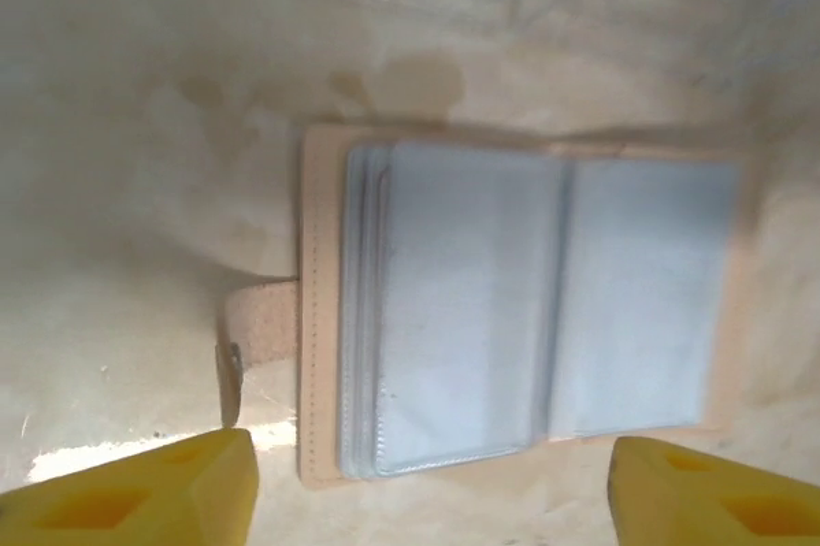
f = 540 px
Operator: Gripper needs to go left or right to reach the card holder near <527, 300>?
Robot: Right.
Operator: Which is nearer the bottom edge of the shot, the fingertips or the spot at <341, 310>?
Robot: The fingertips.
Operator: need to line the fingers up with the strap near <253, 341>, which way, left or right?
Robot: Left.
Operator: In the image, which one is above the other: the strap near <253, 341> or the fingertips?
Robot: The strap near <253, 341>.
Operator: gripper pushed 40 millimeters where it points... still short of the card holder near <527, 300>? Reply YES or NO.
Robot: YES.
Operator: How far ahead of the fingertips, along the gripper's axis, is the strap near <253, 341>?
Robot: 5 centimeters.
